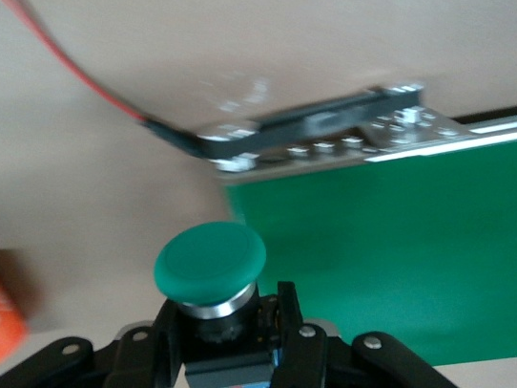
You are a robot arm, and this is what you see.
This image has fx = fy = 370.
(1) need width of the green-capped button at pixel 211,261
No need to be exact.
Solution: 40 mm
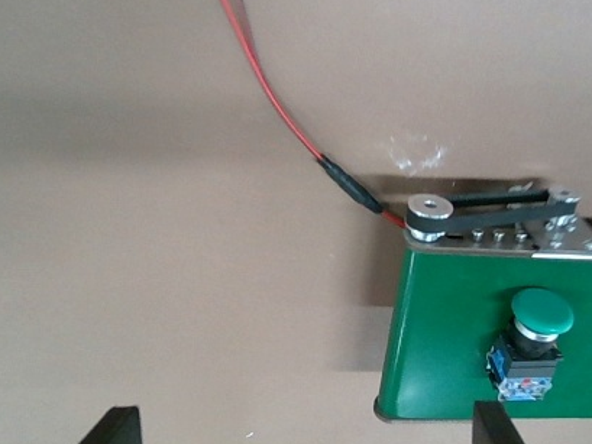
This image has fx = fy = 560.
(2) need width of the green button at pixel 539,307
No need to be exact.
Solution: 39 mm
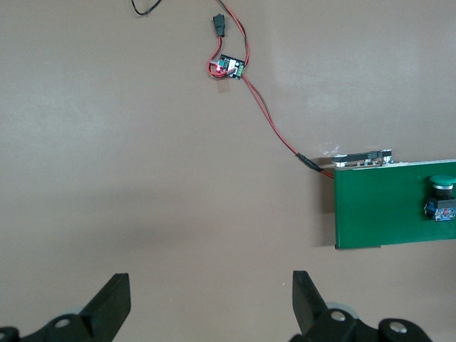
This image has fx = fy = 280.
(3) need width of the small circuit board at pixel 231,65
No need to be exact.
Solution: 34 mm
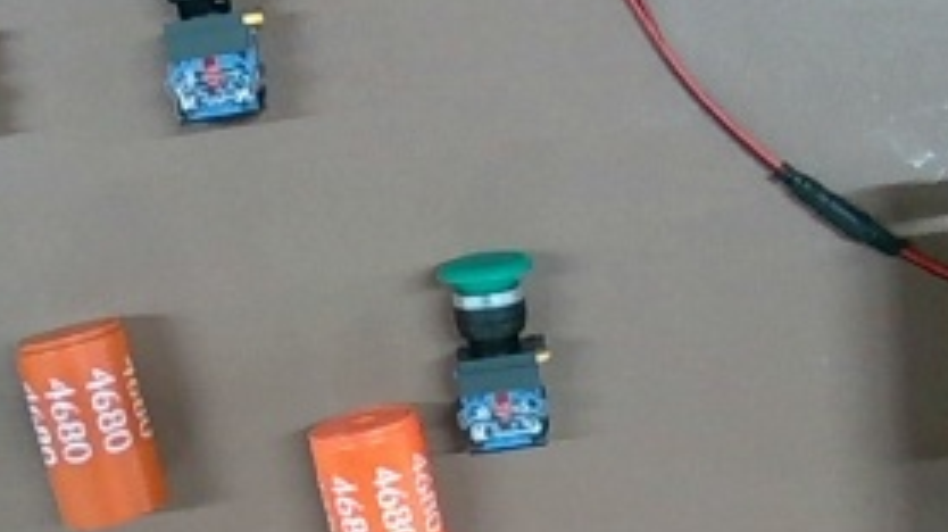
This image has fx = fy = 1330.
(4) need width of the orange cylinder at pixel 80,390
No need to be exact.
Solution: 44 mm
